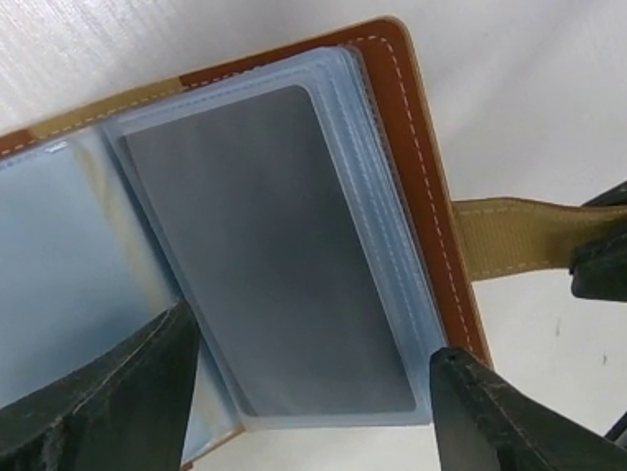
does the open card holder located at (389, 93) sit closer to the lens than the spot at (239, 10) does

yes

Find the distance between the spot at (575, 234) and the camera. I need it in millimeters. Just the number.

132

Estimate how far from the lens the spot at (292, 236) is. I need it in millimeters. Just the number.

147

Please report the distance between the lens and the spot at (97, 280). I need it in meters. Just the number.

0.161

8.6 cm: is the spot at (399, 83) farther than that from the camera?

yes

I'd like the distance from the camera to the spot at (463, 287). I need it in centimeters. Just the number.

14.7

